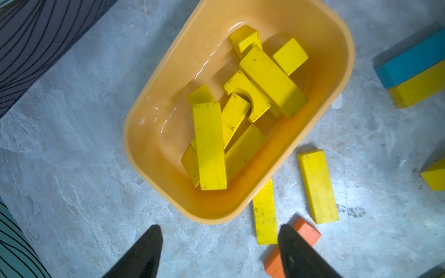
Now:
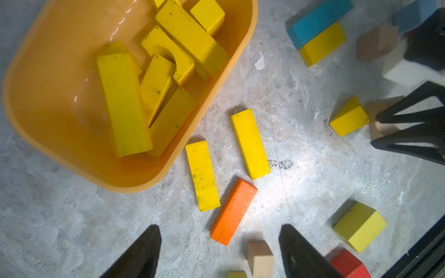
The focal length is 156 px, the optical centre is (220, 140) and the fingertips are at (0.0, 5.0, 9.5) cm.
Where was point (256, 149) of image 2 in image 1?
[325, 193]
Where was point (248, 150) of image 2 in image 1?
[315, 193]
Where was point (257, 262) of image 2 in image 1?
out of view
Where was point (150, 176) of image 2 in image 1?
[223, 212]
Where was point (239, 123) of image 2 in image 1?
[309, 165]
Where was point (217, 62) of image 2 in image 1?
[296, 106]
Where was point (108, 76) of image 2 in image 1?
[200, 121]
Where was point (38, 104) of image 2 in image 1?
[141, 137]
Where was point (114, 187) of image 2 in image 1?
[188, 213]
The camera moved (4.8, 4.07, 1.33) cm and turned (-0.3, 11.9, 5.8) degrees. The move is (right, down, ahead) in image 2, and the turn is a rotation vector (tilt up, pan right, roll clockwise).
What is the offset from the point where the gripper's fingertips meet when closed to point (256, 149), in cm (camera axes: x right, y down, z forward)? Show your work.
Match in image 1: (325, 193)
Lens distortion: small
With the camera's turn undone = (325, 193) rotated by (0.3, -11.9, -5.8) degrees = (287, 178)
Shift in x = 287 − 256 = 31 px
Pixels from centre = 287 − 220 = 67 px
Depth = (focal length × move right − pixels from centre × move ahead) ÷ shift = (156 × 4.8 − 67 × 1.33) ÷ 31 = (748.8 − 89.11) ÷ 31 = 659.69 ÷ 31 = 21.3 cm
Right of the camera ≈ 5.0 cm
Down from the camera ≈ 1.1 cm
Offset = (right, down, depth) − fingertips = (5.0, 1.1, 21.3) − (0.0, 5.0, 9.5) = (5.0, -3.9, 11.8) cm
Would the fingertips close on that exact spot? no
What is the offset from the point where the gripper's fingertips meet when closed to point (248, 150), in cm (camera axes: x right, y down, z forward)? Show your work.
Match in image 1: (315, 193)
Lens distortion: small
With the camera's turn undone = (315, 193) rotated by (0.3, -11.9, -5.8) degrees = (279, 180)
Shift in x = 279 − 248 = 31 px
Pixels from centre = 279 − 220 = 59 px
Depth = (focal length × move right − pixels from centre × move ahead) ÷ shift = (156 × 4.8 − 59 × 1.33) ÷ 31 = (748.8 − 78.47) ÷ 31 = 670.33 ÷ 31 = 21.6 cm
Right of the camera = (x − centre x) × depth ÷ focal length = (248 − 220) × 21.6 ÷ 156 = 3.9 cm
Down from the camera = (y − centre y) × depth ÷ focal length = (150 − 140) × 21.6 ÷ 156 = 1.4 cm
Offset = (right, down, depth) − fingertips = (3.9, 1.4, 21.6) − (0.0, 5.0, 9.5) = (3.9, -3.6, 12.1) cm
Would the fingertips close on that exact spot? no
